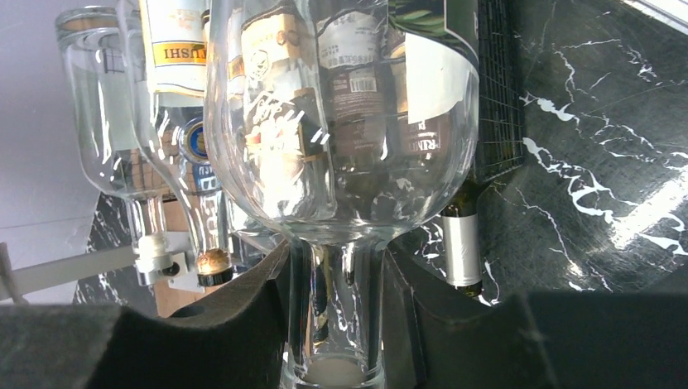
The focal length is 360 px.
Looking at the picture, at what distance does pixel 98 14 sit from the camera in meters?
0.30

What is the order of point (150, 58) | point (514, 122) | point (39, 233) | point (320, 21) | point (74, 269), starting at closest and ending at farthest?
point (320, 21) → point (150, 58) → point (514, 122) → point (74, 269) → point (39, 233)

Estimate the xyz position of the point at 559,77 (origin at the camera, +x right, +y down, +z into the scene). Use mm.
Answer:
(172, -93, 285)

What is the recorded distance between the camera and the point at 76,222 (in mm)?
748

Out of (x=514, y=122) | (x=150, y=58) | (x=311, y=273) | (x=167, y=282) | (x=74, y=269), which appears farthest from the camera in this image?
(x=167, y=282)

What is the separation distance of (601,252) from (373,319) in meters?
0.26

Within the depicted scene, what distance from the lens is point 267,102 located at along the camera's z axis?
97 mm

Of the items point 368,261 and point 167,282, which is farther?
point 167,282

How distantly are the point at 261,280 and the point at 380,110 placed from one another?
0.06 meters

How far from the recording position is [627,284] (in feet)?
0.92

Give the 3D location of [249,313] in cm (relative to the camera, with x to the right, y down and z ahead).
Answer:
(-2.0, 2.5, 7.4)

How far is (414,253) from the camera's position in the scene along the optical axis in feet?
1.23

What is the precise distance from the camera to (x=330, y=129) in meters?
0.10

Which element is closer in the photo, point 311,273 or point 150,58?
point 311,273

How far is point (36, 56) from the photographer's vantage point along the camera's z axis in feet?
1.67

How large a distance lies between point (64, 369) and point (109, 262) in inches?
21.57

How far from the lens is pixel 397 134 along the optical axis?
9.7cm

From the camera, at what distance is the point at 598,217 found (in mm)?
285

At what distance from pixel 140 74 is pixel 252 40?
0.21 metres

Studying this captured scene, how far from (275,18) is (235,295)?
7.2 cm

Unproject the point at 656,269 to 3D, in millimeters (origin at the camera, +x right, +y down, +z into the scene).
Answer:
(239, 57, 270)

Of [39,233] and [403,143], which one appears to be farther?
[39,233]

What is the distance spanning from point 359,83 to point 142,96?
23.2 cm
